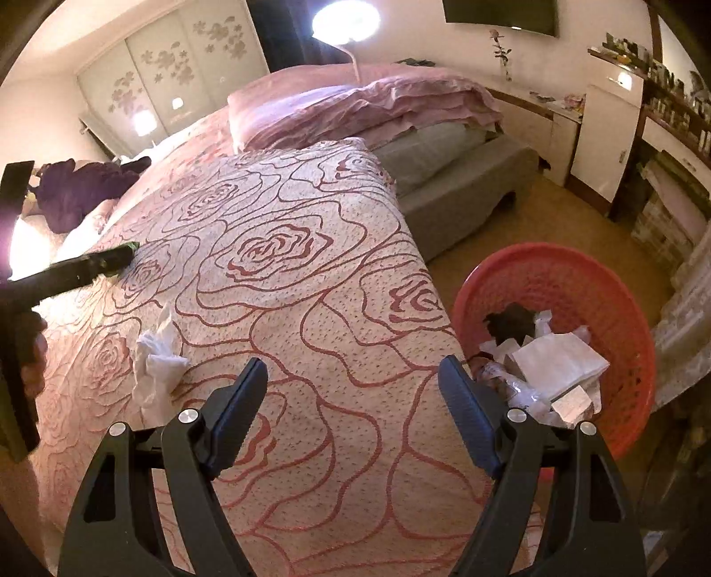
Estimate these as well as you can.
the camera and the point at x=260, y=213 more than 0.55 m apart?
no
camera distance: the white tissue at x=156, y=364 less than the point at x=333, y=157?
yes
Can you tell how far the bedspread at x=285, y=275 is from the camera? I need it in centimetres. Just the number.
17.9
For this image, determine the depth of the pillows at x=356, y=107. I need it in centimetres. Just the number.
57.7
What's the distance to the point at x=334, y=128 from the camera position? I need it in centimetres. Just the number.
59.3
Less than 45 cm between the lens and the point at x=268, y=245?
yes
